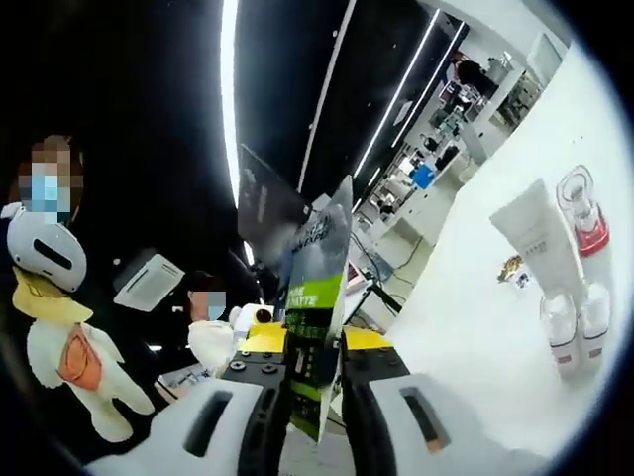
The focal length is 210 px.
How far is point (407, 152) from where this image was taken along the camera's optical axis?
16.671ft

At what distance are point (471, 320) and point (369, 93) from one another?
14.090ft

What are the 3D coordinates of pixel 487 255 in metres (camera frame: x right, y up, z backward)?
(0.404, -0.039, -0.362)

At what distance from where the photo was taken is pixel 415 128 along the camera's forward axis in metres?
4.726

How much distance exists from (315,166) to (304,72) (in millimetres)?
2194

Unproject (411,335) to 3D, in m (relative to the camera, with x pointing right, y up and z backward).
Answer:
(0.241, -0.240, -0.439)

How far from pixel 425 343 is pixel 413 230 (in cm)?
371.2

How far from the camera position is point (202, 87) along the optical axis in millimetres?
1327

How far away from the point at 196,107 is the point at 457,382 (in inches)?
91.18

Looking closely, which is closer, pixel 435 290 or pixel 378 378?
pixel 378 378

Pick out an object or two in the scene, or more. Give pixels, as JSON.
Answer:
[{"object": "white tube", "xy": [540, 248]}, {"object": "red-collared bottle", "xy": [584, 213]}]

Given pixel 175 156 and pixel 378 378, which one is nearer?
pixel 378 378

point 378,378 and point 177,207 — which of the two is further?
point 177,207

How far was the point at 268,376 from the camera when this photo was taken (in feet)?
0.213

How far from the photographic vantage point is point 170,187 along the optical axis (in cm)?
189.3

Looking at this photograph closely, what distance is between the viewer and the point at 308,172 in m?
4.111

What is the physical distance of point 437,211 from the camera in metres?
2.415

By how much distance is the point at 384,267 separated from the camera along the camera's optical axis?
152.74 inches
